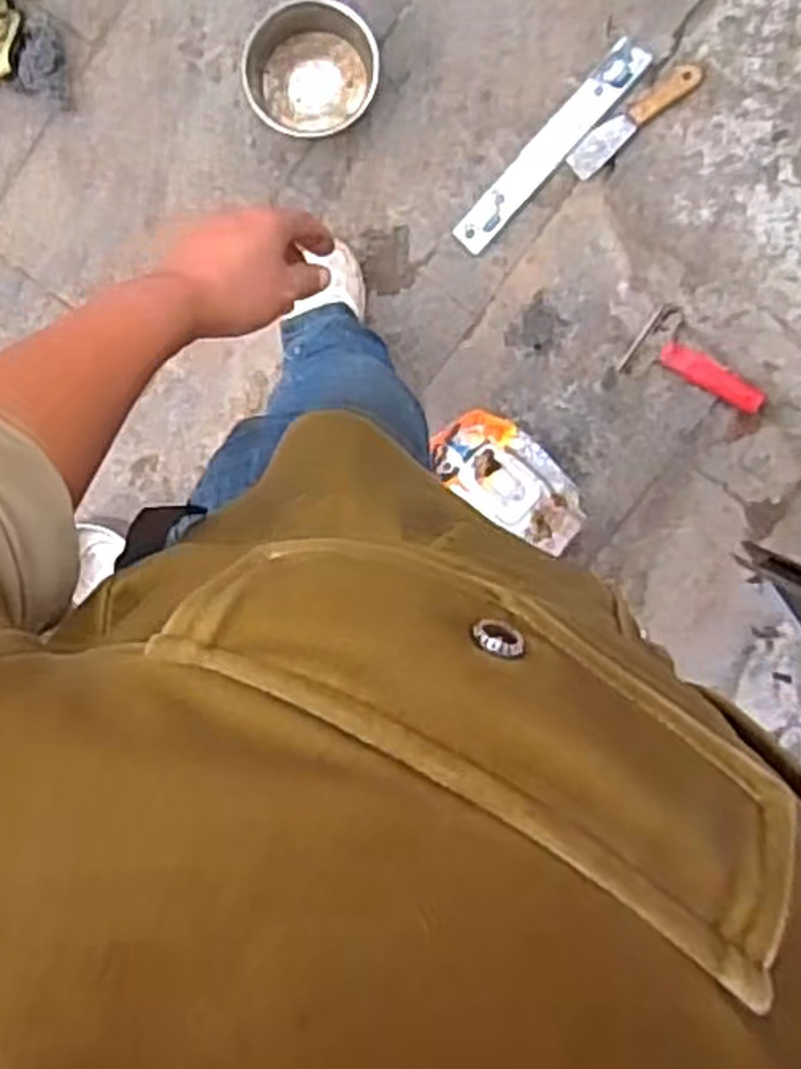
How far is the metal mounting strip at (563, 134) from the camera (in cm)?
126.7
